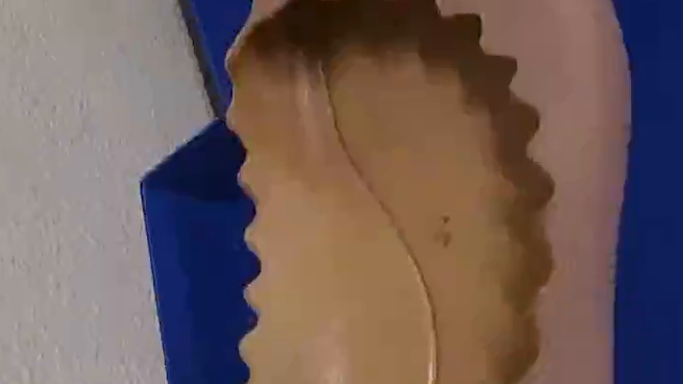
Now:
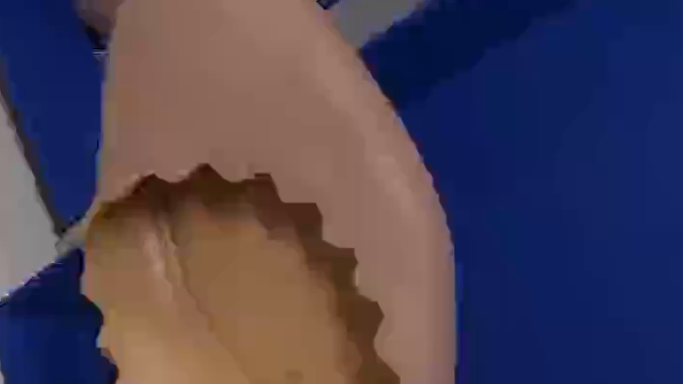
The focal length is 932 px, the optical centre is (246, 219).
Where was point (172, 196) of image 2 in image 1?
[328, 27]
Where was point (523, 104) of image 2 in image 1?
out of view
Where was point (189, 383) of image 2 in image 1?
[326, 223]
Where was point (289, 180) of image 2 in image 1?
out of view
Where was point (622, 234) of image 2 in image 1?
out of view
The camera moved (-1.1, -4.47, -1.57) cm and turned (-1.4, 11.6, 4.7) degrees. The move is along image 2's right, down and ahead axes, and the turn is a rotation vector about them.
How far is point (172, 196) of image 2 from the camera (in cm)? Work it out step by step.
Same point in image 1: (328, 27)
Lens distortion: small
Without the rotation = (328, 27) rotated by (1.4, -11.6, -4.7) degrees = (122, 4)
Parallax in y = 4 - 196 = -192 px
Pixels from centre = 4 - 219 = -215 px
Depth = (focal length × move down - pixels from centre × move ahead) / parallax = (932 × (-4.47) - (-215) × (-1.57)) / (-192) = (-4166.04 - 337.55) / (-192) = -4503.59 / (-192) = 23.5 cm
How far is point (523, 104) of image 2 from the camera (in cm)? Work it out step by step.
Same point in image 1: out of view, so can't triangulate
Estimated depth ≈ 23.7 cm
